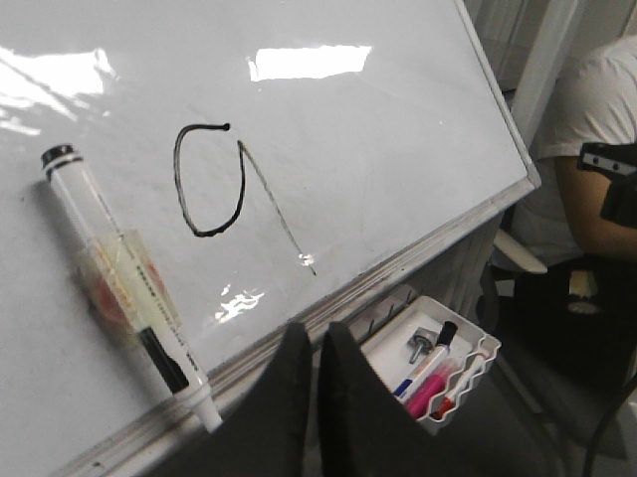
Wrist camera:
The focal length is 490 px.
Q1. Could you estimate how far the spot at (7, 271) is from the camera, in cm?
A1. In camera coordinates, the spot at (7, 271) has a depth of 19.1 cm.

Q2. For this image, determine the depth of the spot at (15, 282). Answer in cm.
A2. The spot at (15, 282) lies at roughly 19.2 cm from the camera.

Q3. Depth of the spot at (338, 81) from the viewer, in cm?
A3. The spot at (338, 81) is at a depth of 38.2 cm.

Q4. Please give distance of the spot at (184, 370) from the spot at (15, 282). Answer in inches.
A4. The spot at (184, 370) and the spot at (15, 282) are 2.9 in apart.

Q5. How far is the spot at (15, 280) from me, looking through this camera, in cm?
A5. Looking through the camera, the spot at (15, 280) is about 19.2 cm away.

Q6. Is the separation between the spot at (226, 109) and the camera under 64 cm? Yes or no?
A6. yes

